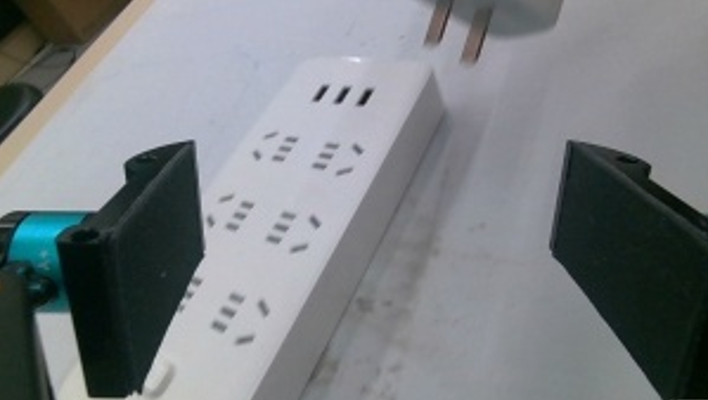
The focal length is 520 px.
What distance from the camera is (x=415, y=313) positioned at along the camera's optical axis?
0.213m

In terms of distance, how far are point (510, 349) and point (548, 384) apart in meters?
0.017

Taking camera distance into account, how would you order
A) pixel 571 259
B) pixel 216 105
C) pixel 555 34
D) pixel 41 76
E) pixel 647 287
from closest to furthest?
pixel 647 287
pixel 571 259
pixel 555 34
pixel 216 105
pixel 41 76

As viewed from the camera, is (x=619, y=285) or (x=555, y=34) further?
(x=555, y=34)

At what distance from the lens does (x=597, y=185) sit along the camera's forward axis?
0.097 m

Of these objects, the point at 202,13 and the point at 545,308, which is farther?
the point at 202,13

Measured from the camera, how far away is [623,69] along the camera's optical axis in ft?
0.843

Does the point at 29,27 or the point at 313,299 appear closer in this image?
the point at 313,299

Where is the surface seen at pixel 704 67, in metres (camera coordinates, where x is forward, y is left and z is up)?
(0.242, -0.163, 0.062)

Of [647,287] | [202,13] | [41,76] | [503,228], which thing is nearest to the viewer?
[647,287]

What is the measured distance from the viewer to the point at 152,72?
0.422 metres

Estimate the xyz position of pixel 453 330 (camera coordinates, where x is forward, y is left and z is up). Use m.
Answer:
(0.204, -0.038, -0.050)

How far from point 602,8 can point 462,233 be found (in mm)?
165

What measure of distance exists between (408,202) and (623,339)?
0.161 meters

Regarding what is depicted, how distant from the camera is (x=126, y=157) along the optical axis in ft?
1.164

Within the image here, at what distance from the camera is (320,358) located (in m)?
0.214

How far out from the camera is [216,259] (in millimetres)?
226

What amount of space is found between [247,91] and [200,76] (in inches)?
2.37

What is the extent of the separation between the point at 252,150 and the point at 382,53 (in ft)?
0.392

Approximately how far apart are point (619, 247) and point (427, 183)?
0.532 feet

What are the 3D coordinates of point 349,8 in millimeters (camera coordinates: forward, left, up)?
(379, 4, 145)

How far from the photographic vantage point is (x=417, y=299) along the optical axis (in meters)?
0.217

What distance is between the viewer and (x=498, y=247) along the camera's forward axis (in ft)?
0.720
